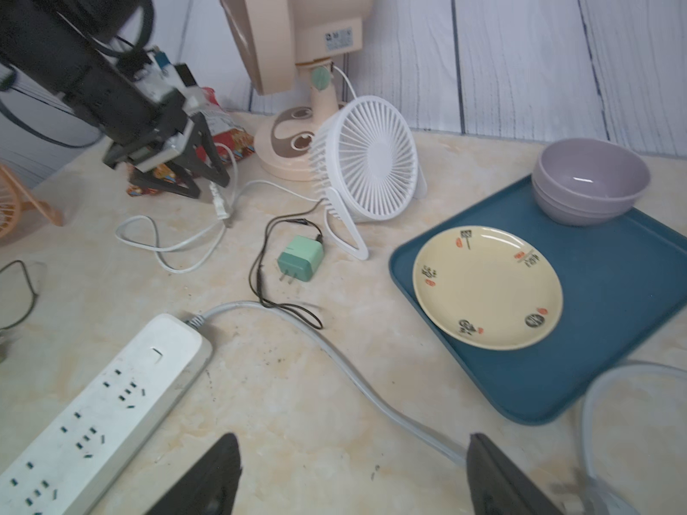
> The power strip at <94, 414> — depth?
25.5 centimetres
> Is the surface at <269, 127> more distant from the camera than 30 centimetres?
yes
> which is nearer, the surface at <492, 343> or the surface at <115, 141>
the surface at <492, 343>
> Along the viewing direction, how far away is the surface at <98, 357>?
32.1 centimetres
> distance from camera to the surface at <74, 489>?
22.2 centimetres
